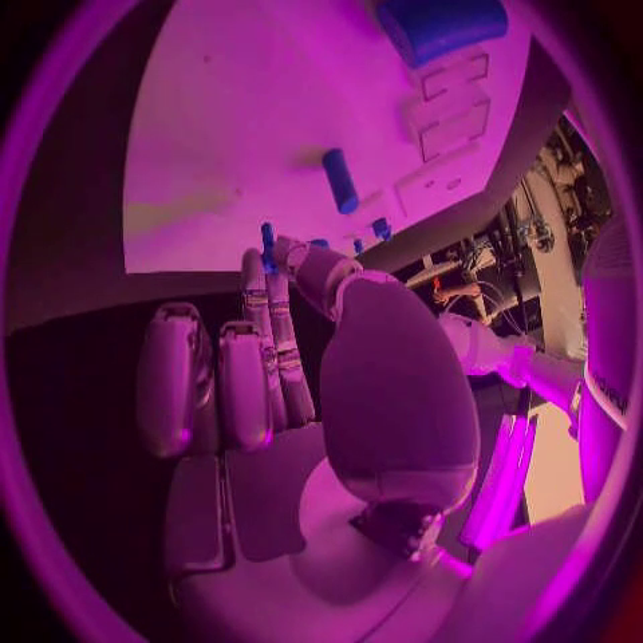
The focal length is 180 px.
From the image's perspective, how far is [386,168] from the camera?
0.496ft

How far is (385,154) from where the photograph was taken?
0.437 feet

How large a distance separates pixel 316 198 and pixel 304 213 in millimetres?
22

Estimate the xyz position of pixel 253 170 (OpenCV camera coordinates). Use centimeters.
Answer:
(-4.7, -8.9, 11.2)

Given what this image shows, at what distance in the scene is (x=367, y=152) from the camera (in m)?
0.128

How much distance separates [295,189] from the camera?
147 mm

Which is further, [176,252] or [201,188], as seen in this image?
[176,252]

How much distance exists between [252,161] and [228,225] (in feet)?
0.222

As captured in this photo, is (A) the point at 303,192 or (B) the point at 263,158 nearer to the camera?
(B) the point at 263,158

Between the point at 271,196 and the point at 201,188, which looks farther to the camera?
the point at 271,196

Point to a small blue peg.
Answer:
(268, 245)

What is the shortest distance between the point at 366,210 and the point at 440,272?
1556 mm

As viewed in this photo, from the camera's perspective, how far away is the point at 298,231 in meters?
0.215

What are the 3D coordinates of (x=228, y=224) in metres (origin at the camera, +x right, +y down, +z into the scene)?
(-0.085, -0.075, 0.153)

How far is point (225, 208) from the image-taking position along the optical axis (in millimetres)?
132

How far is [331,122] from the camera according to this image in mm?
96

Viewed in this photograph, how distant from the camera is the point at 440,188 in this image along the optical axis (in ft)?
0.619

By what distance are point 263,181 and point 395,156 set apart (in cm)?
12.6
